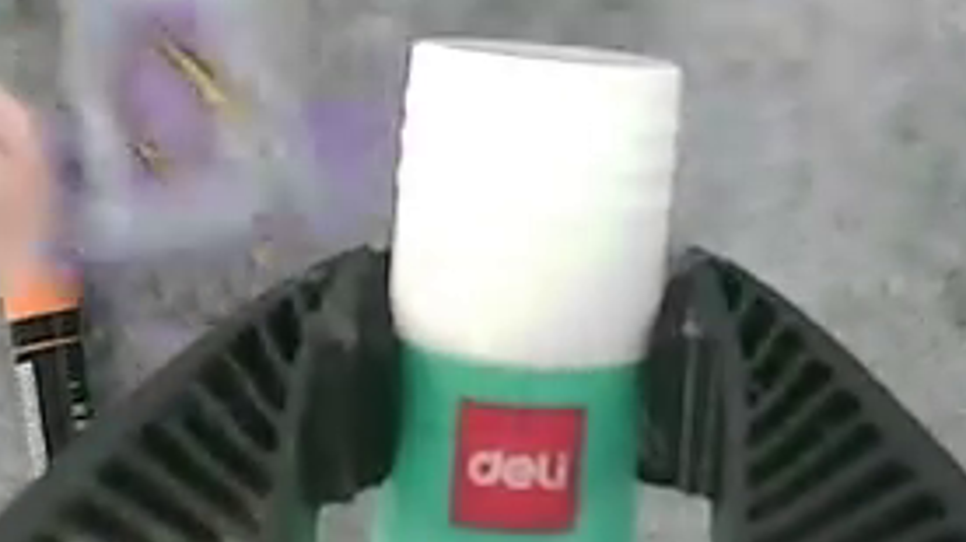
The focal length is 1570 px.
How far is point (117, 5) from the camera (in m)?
0.263
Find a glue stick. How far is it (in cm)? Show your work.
Position in the image: (526, 204)
Opposite edges: (396, 460), (630, 480)
Apparent size = sqrt((630 - 396)^2 + (480 - 460)^2) = 235 px
Physical size: about 1.8 cm
Distance from the camera = focal length * physical size / apparent size = 1570 * 1.8 / 235 = 12.0 cm
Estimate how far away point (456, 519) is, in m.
0.121
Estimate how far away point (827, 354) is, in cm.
11.8
